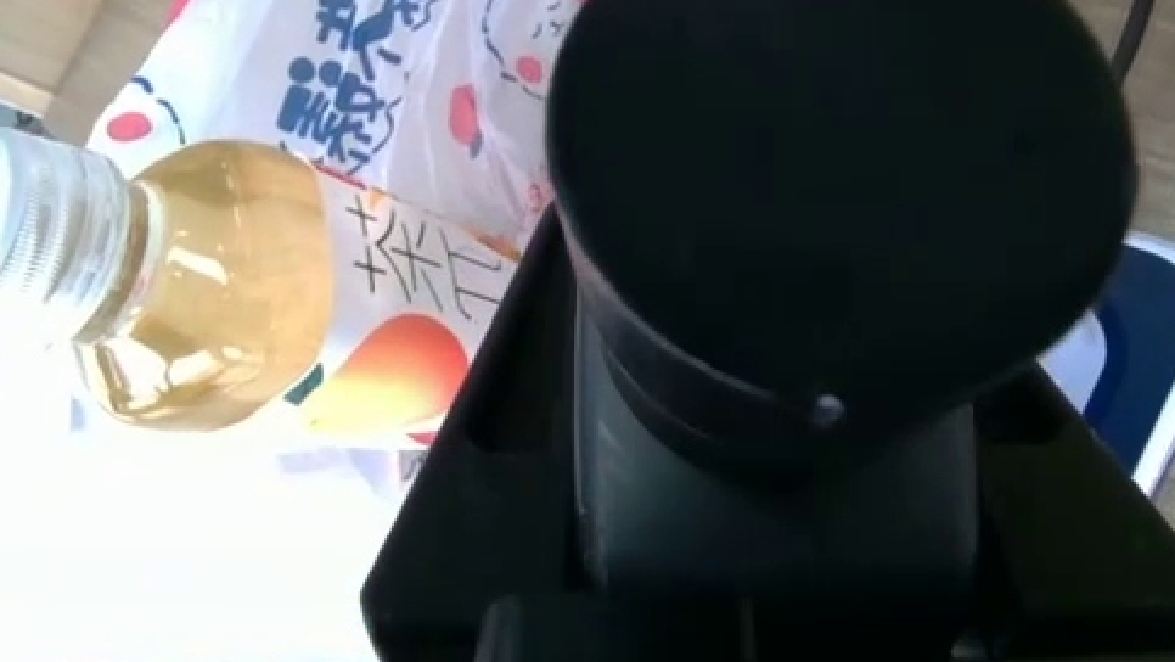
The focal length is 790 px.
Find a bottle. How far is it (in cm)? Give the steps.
Location: (259, 298)
Edge pixels: (134, 423), (252, 145)
Apparent span = √((252 − 134)² + (423 − 145)²) = 302 px
True span ≈ 6.5 cm
Distance = focal length × true span / apparent span = 790 × 6.5 / 302 = 17.0 cm
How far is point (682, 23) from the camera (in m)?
0.053
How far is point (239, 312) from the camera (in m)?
0.167
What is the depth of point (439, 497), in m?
0.079
